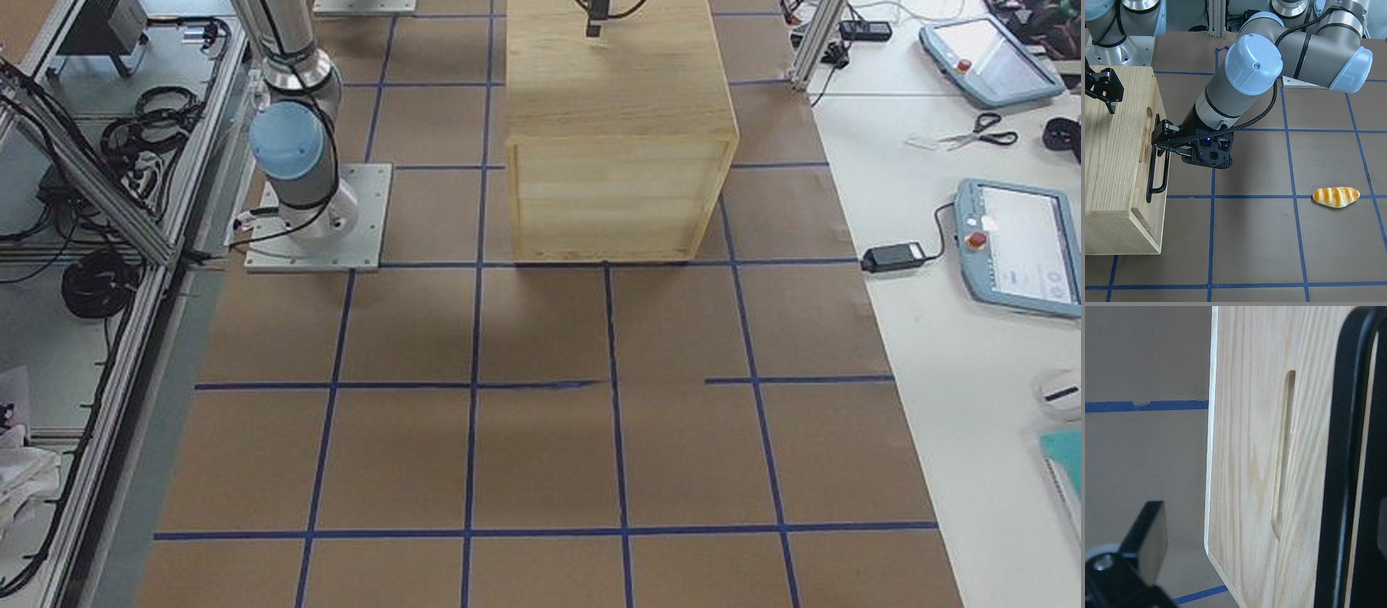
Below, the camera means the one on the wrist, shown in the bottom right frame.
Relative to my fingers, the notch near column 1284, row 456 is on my right.
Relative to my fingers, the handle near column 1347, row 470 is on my right.
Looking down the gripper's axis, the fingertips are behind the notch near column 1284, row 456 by 3.7 in.
